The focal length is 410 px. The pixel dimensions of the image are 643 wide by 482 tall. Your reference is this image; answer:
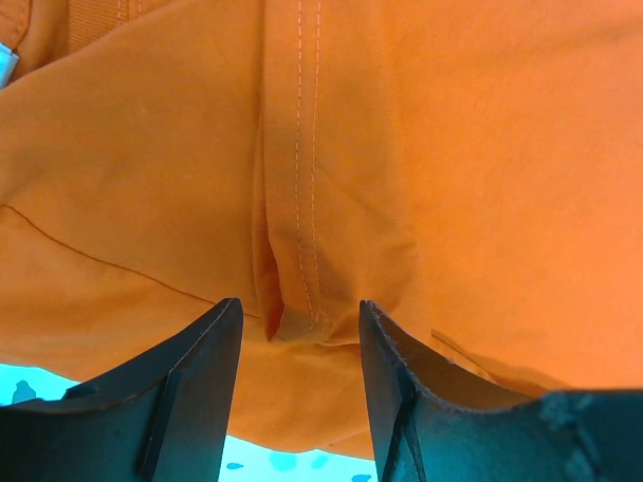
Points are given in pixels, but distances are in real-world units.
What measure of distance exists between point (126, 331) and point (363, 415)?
106 mm

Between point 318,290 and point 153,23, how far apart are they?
4.26 inches

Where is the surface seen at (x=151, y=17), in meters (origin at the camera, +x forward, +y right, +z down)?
(0.132, -0.055, -0.072)

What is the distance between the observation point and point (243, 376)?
18.0 centimetres

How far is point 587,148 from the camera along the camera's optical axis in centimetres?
16.9

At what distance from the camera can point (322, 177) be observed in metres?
0.151

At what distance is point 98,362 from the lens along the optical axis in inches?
6.85

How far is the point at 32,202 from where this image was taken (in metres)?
0.146

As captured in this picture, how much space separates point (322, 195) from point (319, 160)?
1.3cm

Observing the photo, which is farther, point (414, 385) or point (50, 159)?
point (50, 159)

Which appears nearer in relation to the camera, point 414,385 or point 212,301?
point 414,385

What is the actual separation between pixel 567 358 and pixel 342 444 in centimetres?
12.3

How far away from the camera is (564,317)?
0.200 metres

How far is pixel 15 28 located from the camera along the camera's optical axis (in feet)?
0.428

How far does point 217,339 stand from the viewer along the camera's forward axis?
0.360ft

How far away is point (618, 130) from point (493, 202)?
58 mm

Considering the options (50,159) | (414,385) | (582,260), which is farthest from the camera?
(582,260)

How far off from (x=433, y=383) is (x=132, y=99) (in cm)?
12.8

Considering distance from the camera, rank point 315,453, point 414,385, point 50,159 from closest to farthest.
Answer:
point 414,385, point 50,159, point 315,453

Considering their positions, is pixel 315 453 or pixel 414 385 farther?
pixel 315 453

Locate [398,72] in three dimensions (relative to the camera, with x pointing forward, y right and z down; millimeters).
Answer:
(151, 28, -62)

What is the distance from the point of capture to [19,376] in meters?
0.181

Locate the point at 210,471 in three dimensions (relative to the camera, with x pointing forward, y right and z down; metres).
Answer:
(0.105, -0.028, 0.059)
